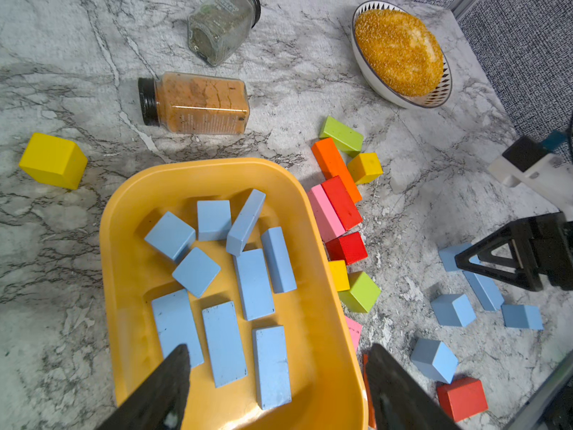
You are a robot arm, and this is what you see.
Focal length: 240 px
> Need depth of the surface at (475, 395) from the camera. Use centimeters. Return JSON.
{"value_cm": 28.9}
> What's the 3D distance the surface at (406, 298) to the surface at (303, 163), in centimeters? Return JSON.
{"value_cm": 20.5}
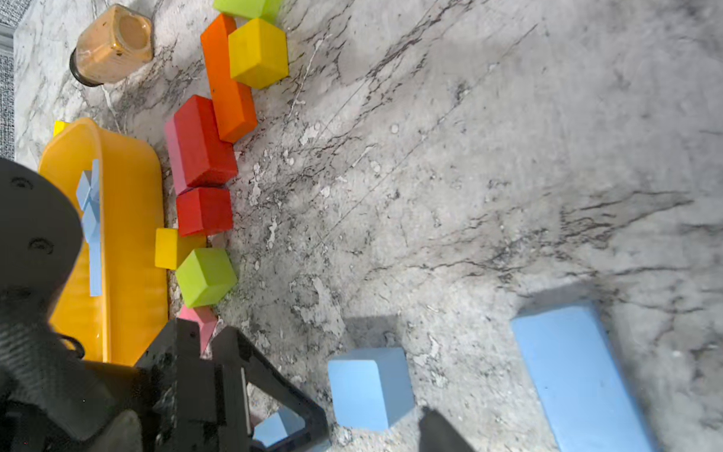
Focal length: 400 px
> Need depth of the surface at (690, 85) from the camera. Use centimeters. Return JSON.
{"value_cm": 17.1}
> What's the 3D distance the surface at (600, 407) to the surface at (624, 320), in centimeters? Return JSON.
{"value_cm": 3.3}
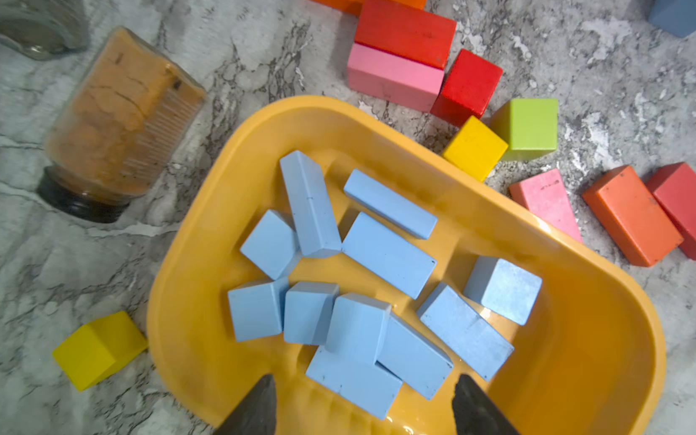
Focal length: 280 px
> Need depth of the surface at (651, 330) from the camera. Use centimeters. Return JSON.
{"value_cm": 12.7}
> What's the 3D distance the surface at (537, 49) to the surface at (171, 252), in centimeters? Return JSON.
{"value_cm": 26.0}
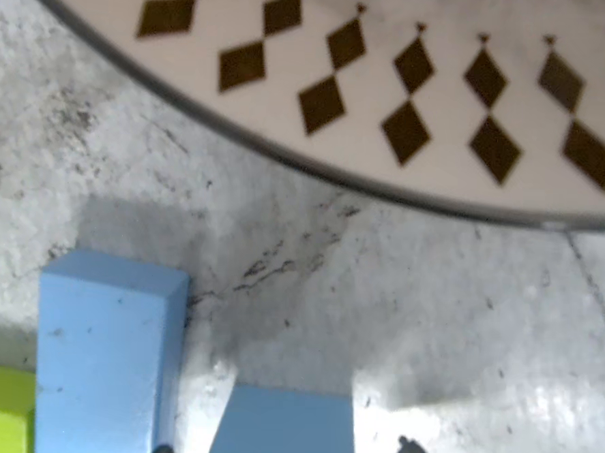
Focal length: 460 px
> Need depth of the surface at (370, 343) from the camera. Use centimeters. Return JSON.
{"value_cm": 10.7}
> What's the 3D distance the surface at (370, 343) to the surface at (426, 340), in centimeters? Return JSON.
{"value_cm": 1.3}
